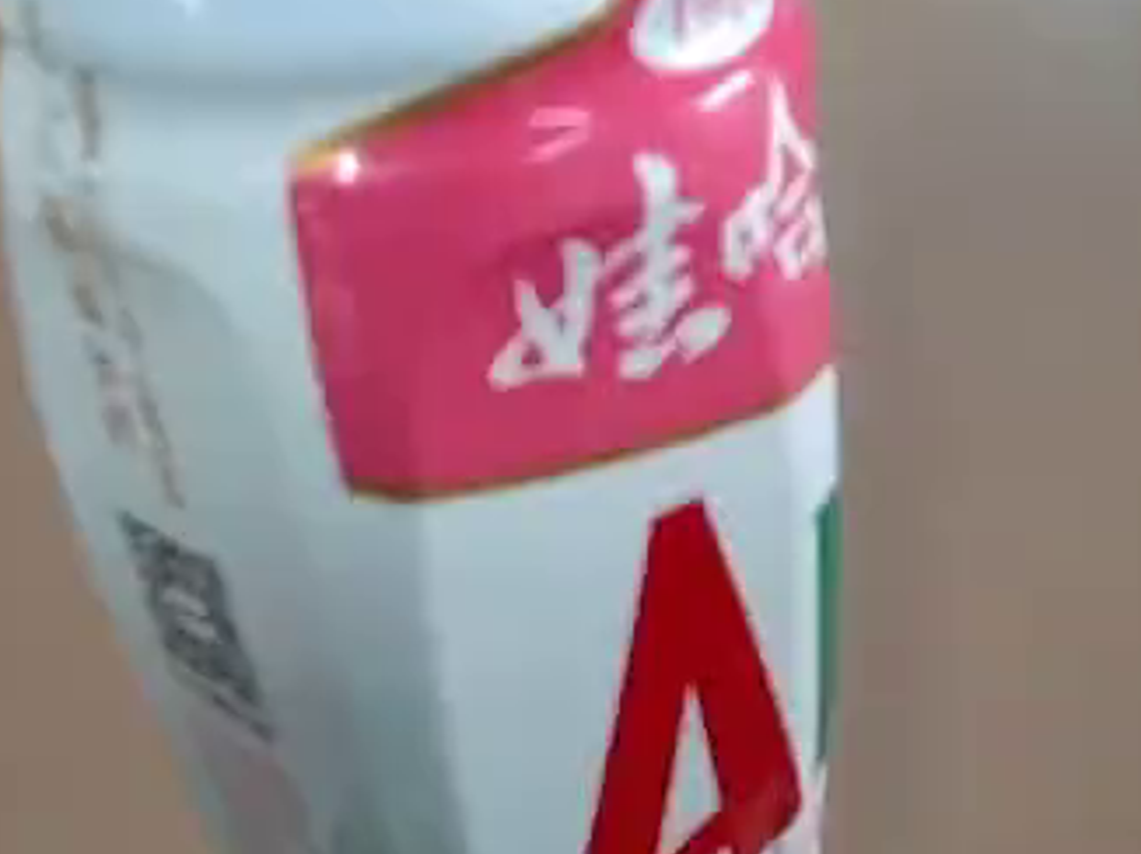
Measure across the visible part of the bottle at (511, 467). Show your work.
Physical span ≈ 4.8 cm
Edges: (65, 495), (833, 447)
Span in pixels = √((833 − 65)² + (495 − 447)²) = 769 px
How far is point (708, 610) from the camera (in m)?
0.083
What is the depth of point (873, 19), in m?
0.471
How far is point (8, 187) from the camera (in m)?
0.075
